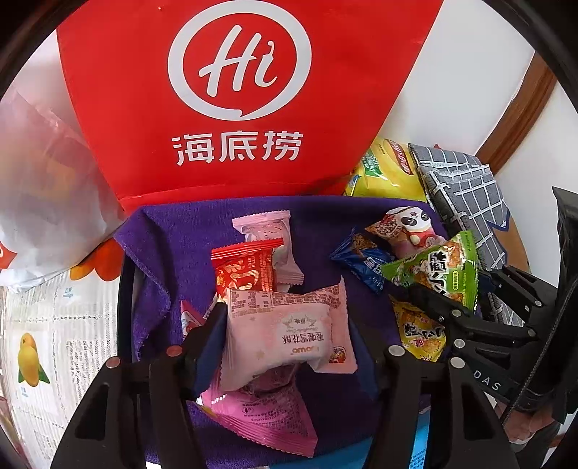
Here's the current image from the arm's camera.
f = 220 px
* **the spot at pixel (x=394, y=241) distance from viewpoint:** 19.9 centimeters
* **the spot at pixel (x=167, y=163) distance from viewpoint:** 14.2 centimeters
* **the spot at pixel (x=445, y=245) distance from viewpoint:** 13.0 centimeters
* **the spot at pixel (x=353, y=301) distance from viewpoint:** 19.2 centimeters
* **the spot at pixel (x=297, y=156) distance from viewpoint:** 16.4 centimeters
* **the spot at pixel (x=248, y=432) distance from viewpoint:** 9.9 centimeters
